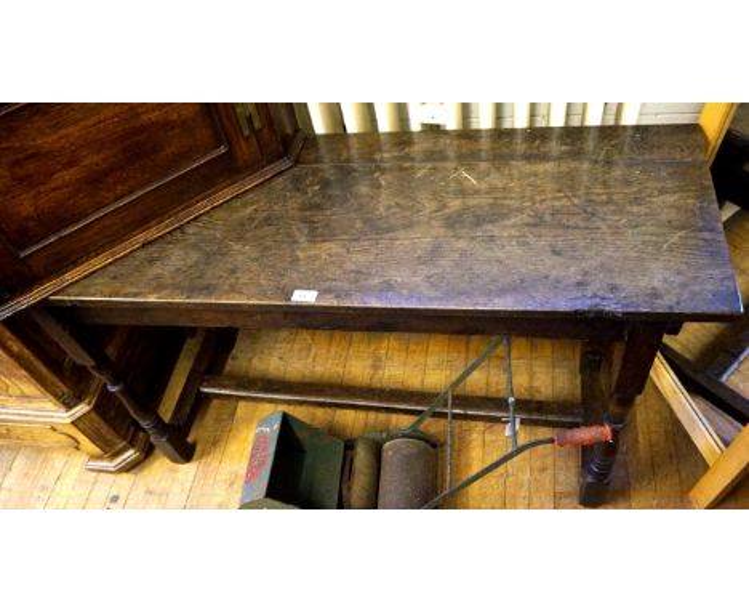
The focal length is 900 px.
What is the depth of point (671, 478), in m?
2.391
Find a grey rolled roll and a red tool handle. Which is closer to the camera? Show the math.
Grey rolled roll: at (364, 475), depth ≈ 241.4 cm
Red tool handle: at (583, 436), depth ≈ 191.6 cm
Depths: 191.6 < 241.4
Closer: red tool handle
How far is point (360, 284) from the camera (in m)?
1.921
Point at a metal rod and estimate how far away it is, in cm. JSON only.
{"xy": [487, 470], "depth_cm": 203.6}
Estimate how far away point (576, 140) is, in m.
2.146
